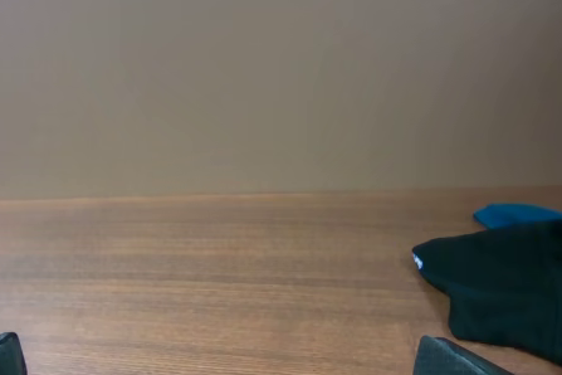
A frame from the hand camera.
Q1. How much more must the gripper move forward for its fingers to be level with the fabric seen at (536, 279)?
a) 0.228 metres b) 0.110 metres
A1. a

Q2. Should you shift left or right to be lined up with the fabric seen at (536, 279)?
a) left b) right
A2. b

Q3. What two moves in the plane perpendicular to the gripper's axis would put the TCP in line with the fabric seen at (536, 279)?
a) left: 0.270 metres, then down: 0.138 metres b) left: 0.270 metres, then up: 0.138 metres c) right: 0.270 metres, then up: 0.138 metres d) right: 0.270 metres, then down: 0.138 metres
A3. d

